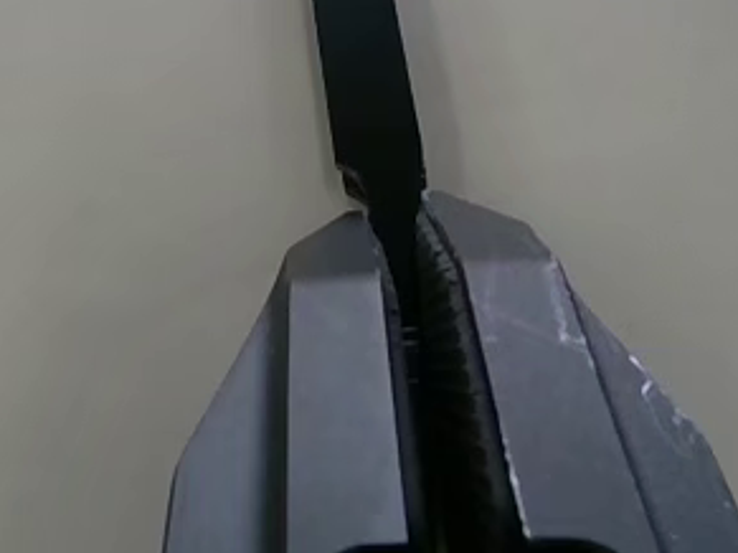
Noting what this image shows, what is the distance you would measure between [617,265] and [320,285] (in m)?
0.039

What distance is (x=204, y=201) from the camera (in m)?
0.107

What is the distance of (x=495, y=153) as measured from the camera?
109 millimetres

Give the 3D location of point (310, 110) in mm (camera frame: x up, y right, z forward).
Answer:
(19, -7, 112)

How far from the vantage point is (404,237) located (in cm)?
10.4

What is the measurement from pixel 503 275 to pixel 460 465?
15 mm

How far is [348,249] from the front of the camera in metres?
0.084

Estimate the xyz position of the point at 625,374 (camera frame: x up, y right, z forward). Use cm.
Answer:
(-0.7, 1.8, 7.2)

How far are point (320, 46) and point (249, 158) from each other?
16 millimetres

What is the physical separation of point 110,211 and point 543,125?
48mm

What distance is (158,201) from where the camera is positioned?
0.107 meters

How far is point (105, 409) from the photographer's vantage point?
0.098 meters

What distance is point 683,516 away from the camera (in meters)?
0.065

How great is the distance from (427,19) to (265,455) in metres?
0.066

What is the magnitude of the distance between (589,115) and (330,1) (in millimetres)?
32

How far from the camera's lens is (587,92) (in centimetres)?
11.2

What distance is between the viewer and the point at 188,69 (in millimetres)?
114

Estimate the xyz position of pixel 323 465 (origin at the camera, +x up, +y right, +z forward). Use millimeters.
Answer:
(-12, -3, 65)
